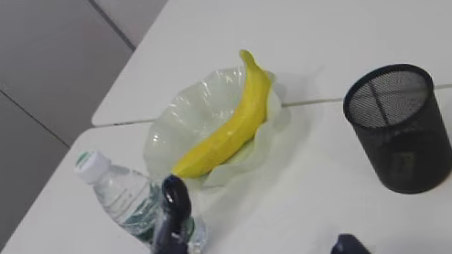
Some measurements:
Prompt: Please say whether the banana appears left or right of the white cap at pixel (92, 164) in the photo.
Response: Right

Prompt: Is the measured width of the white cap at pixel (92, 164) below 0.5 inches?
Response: No

